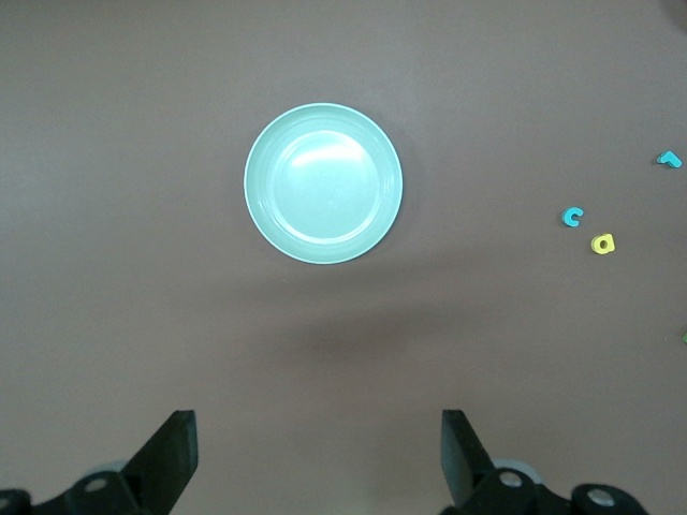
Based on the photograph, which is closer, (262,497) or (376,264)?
(376,264)

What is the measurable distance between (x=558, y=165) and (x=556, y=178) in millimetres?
16

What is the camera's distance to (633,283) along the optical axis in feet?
1.81

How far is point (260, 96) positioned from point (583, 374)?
57.8 centimetres

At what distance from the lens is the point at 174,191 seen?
55.1 centimetres

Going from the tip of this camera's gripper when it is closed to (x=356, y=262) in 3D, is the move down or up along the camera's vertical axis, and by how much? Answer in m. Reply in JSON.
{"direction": "up", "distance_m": 0.062}

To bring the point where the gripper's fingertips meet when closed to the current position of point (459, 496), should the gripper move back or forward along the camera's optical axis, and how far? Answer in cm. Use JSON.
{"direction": "back", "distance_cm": 3.8}

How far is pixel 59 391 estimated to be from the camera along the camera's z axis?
0.61 metres

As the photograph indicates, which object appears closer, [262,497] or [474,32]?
[474,32]

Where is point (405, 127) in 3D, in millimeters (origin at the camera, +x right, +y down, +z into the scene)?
(74, -171, 526)

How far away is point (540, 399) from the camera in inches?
23.14

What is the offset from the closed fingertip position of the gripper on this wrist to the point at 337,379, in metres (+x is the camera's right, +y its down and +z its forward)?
(-0.003, 0.104, 0.427)

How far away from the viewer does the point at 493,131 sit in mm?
523

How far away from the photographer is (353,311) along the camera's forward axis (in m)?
0.57

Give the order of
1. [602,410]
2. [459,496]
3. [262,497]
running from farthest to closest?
[262,497] > [602,410] > [459,496]

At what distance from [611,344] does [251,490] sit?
0.57 metres

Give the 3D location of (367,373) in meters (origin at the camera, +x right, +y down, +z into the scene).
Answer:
(0.029, 0.158, 0.589)

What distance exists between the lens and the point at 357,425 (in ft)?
1.98

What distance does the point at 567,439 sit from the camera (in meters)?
0.60

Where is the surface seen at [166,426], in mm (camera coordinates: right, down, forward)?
(-59, 54, 135)

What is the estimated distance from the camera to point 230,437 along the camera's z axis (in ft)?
2.02

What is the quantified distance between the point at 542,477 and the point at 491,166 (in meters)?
0.46

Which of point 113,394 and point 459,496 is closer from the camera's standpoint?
point 459,496

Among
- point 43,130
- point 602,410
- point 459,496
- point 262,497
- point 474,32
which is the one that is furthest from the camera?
point 262,497

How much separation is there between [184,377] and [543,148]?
581 millimetres

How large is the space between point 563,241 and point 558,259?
0.02 metres

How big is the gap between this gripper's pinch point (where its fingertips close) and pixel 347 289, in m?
0.41
